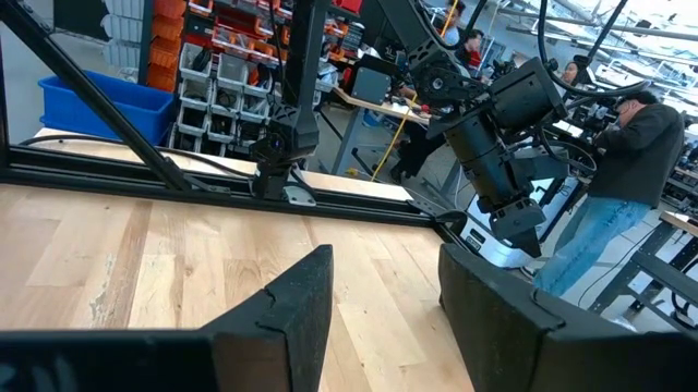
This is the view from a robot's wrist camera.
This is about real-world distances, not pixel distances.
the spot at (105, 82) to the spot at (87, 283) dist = 208.1 cm
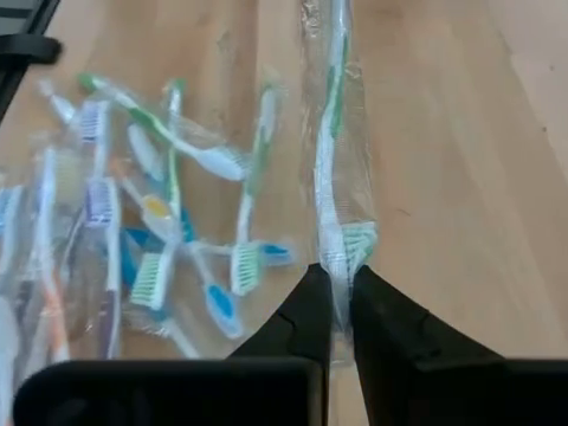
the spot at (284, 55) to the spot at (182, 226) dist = 18.8 cm
